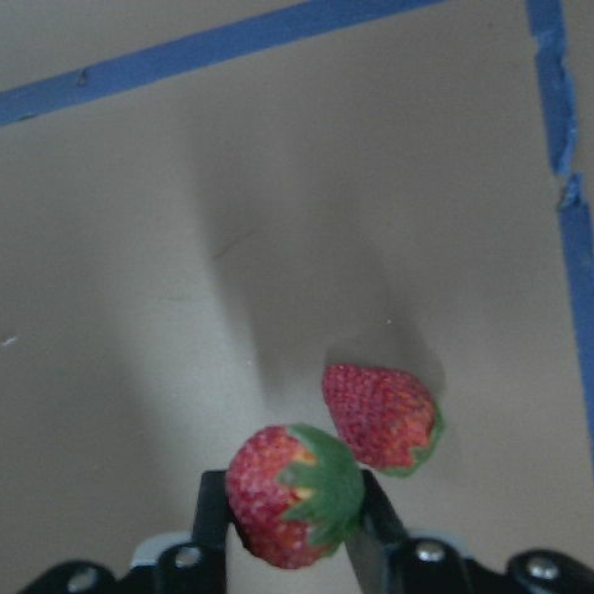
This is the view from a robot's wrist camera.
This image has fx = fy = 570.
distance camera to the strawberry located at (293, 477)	5 in
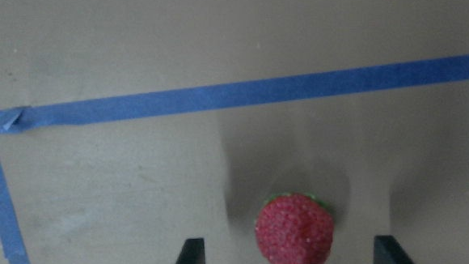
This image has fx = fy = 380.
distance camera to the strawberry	6 in
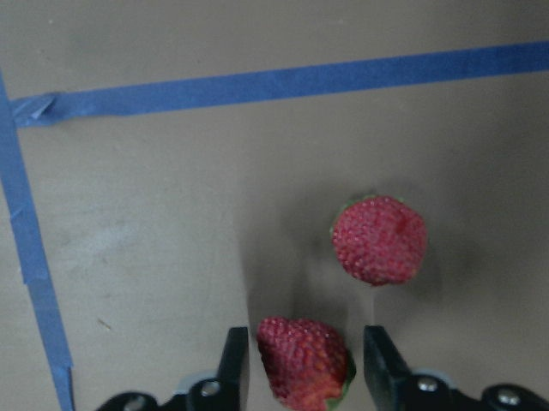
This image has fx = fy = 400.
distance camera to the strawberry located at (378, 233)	5 in
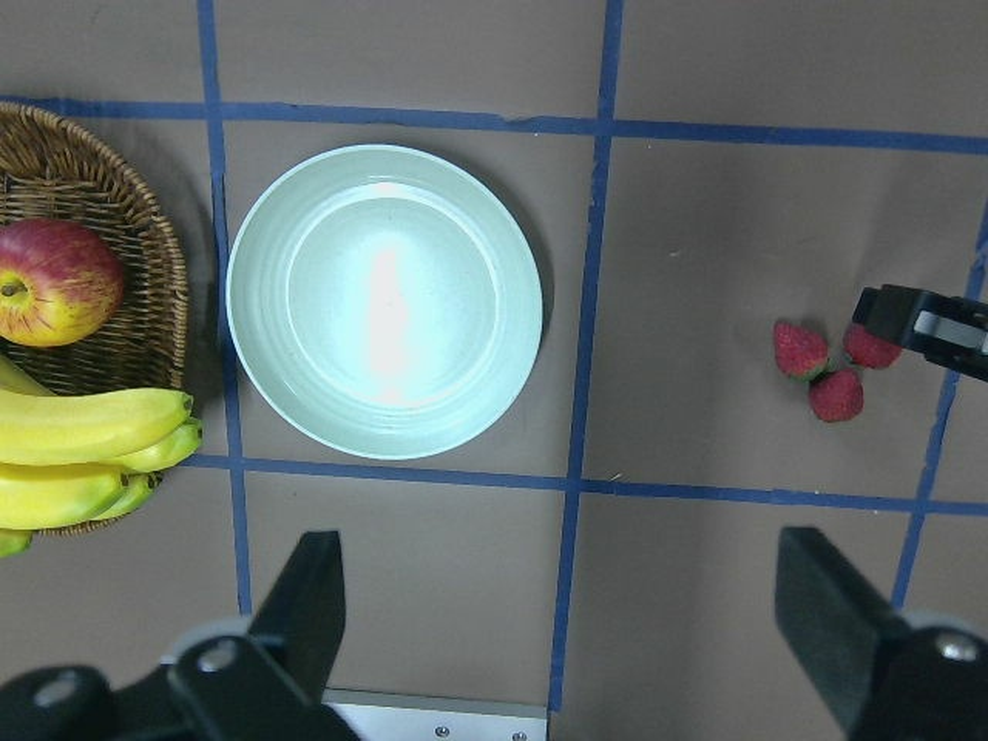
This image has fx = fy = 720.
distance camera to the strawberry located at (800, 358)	18 in
